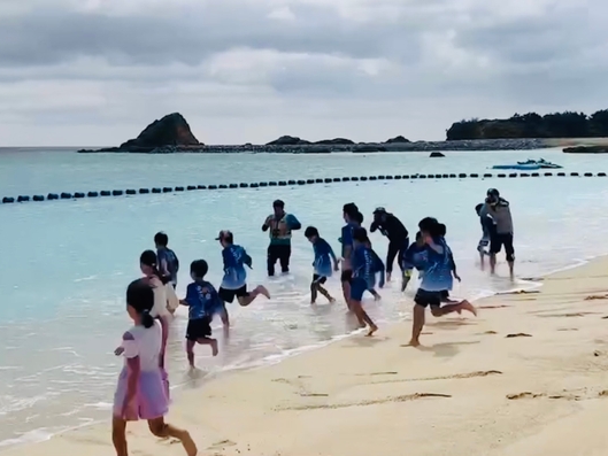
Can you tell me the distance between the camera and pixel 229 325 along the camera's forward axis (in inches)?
444

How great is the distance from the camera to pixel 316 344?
10.4 m

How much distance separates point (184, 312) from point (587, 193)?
32505mm

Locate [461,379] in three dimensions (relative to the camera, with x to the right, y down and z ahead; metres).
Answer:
(1.28, 1.23, 7.75)

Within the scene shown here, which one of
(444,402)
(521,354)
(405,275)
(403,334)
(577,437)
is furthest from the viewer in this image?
(405,275)

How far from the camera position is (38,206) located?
38.2 metres

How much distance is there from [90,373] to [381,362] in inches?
110

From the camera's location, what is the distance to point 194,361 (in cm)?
959

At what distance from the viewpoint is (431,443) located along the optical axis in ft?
19.9

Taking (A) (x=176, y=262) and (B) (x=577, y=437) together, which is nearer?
(B) (x=577, y=437)

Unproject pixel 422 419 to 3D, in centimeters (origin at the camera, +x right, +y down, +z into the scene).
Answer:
(81, 131, 653)

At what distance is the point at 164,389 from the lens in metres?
5.68

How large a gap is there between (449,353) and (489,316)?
2193mm

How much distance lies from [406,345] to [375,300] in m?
3.51

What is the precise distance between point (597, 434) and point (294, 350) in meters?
4.68

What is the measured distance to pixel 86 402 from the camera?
8.11 meters

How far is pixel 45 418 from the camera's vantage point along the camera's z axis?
7.66 meters

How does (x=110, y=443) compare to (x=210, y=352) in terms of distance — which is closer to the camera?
(x=110, y=443)

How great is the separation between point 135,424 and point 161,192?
4025 cm

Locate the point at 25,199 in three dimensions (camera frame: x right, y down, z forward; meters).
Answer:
(-12.10, -1.25, 41.27)

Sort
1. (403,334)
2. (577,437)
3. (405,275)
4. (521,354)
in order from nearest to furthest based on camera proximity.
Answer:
(577,437) < (521,354) < (403,334) < (405,275)

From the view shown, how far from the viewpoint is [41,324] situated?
11916mm
